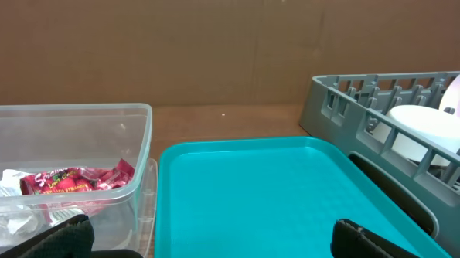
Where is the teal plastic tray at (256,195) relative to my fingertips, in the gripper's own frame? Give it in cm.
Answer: 6.0 centimeters right, 15.2 centimeters down, 20.9 centimeters forward
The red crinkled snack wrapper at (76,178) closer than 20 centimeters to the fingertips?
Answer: no
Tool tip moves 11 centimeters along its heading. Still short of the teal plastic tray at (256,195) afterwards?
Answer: yes
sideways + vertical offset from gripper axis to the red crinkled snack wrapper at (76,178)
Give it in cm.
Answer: 16.5 centimeters left, 10.2 centimeters down
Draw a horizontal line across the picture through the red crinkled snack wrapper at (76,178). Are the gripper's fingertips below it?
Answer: yes
